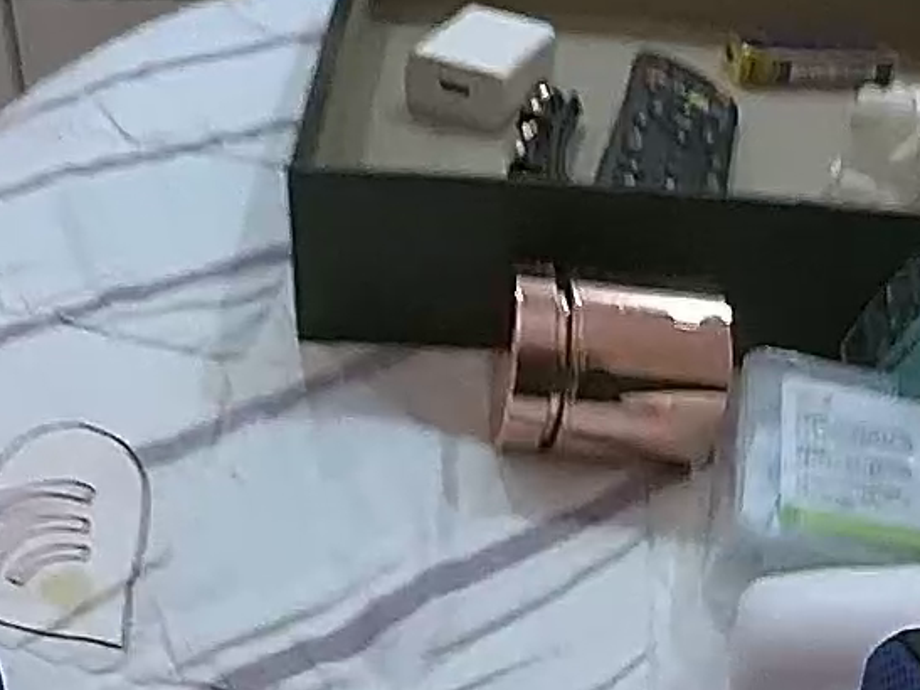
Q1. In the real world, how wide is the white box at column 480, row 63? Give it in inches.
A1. Maybe 2 inches.

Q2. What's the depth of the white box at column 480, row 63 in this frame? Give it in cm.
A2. Somewhere near 36 centimetres.

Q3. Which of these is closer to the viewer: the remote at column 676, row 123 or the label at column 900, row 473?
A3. That would be the label.

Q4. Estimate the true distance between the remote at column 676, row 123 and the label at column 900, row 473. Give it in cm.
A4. Somewhere around 17 centimetres.

